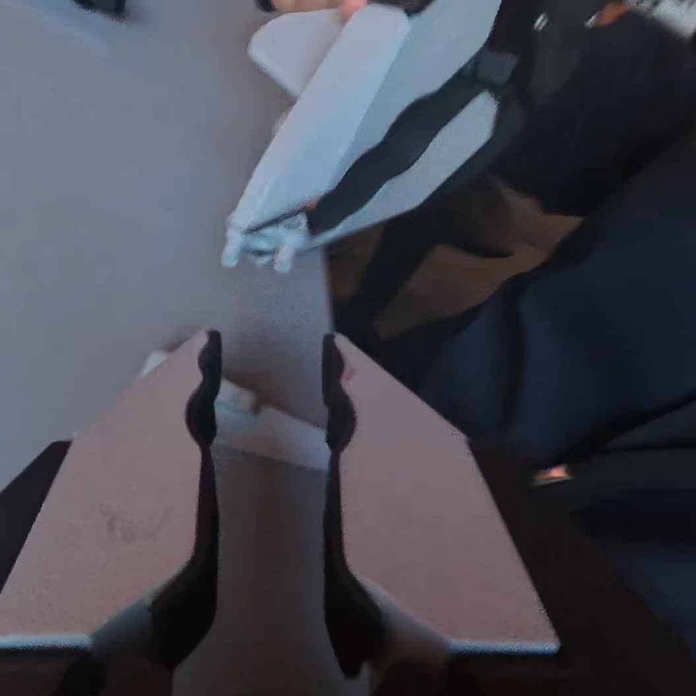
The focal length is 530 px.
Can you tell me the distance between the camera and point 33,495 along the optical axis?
75mm

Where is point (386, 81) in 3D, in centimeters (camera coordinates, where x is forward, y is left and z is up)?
(14.2, -0.8, 6.6)

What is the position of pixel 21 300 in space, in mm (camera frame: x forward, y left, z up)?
(161, 108, 15)

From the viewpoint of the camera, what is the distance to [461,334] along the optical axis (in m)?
0.317

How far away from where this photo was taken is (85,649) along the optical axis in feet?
0.185

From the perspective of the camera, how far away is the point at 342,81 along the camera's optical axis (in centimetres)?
13.9

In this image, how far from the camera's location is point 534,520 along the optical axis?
0.269ft

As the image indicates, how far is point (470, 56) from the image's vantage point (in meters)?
0.166

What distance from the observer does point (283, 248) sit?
0.474ft

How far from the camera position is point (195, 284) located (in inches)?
7.94

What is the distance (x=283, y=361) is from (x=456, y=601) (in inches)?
5.74

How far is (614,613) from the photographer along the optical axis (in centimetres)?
7.0

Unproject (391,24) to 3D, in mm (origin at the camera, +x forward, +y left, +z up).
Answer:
(138, -9, 78)
